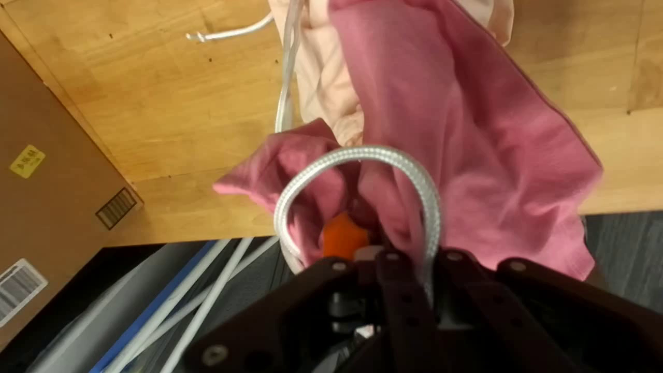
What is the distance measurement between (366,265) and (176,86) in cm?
50.5

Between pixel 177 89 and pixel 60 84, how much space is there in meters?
0.20

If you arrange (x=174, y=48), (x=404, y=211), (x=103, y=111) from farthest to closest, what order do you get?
(x=103, y=111) → (x=174, y=48) → (x=404, y=211)

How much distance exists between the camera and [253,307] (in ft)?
0.33

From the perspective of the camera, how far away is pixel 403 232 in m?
0.14

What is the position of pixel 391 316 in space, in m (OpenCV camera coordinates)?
(0.014, 0.030, 0.090)

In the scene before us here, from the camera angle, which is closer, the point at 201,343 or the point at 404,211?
the point at 201,343

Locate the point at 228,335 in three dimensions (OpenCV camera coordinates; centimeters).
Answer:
(-2.5, 3.5, 9.0)

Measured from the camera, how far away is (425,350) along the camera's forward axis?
0.08 metres

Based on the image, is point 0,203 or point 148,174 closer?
point 0,203

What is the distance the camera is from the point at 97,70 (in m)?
0.56

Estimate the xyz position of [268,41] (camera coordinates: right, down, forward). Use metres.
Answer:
(-0.081, -0.185, 0.473)

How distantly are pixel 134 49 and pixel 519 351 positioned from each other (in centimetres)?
58.7

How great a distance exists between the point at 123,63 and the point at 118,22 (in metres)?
0.06

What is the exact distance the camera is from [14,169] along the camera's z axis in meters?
0.53

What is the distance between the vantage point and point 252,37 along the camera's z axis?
475 millimetres

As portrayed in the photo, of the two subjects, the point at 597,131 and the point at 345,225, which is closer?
the point at 345,225

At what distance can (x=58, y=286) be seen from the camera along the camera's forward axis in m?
0.56

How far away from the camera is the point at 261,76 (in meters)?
0.50

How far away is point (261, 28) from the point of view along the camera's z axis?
46.5 cm

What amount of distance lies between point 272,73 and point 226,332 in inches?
17.77

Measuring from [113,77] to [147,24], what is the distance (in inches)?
4.51

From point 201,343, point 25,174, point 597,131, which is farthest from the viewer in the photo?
point 25,174
